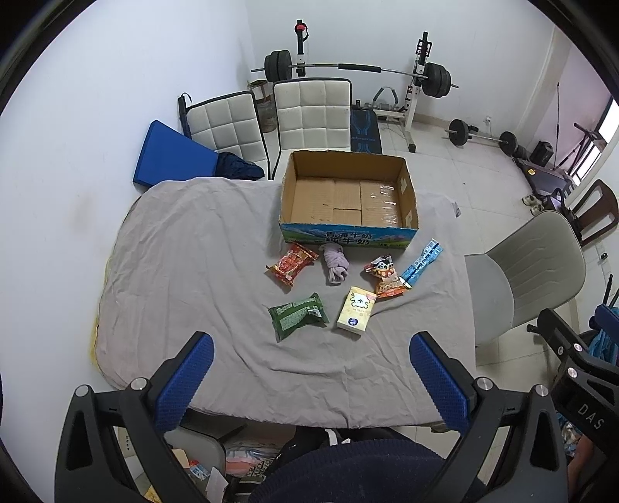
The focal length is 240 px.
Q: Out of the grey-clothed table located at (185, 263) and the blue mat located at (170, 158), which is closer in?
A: Looks like the grey-clothed table.
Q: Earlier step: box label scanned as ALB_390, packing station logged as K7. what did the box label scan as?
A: ALB_390
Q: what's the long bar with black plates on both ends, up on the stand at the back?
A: It's a barbell resting on a rack.
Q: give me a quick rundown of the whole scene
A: A table covered with a grey cloth holds an open cardboard box, several snack packets, a yellow and white pack and a bundled purple-grey item. Chairs stand around the table, and there is weightlifting equipment on the tiled floor behind it. Black gripper arms with blue pads reach in from the bottom of the view.
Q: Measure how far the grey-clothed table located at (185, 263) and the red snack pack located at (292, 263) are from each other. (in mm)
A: 311mm or so.
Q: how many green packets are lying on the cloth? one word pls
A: One
